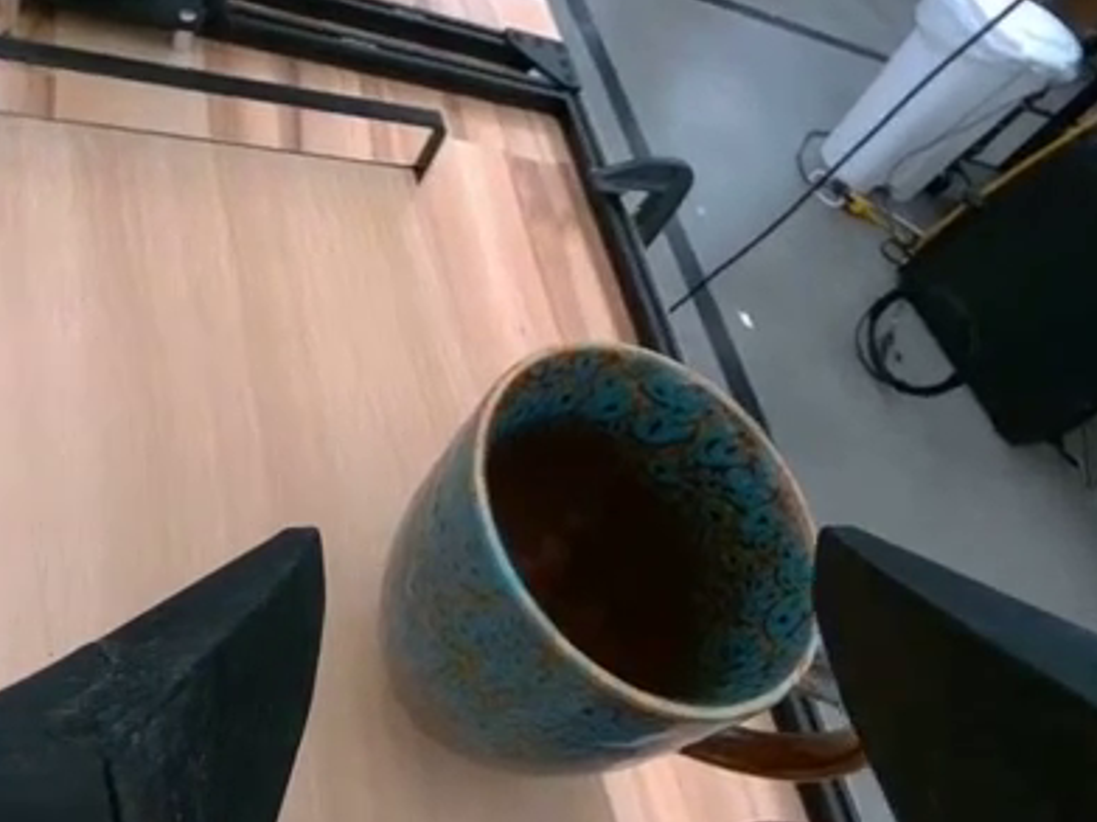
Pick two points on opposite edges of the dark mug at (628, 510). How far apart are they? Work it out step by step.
Real span ≈ 10.6 cm
Edges: (619, 764), (634, 349)
Span in pixels = √((634 - 619)² + (764 - 349)²) = 415 px
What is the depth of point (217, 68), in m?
0.627
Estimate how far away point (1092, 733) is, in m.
0.064
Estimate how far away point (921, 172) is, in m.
2.843
